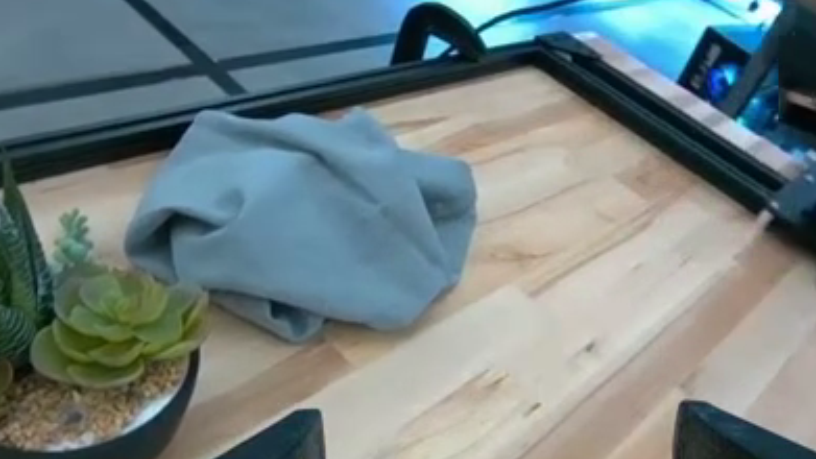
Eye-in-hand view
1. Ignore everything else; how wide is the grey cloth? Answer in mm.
About 200 millimetres.
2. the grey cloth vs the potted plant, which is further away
The grey cloth, I'd say.
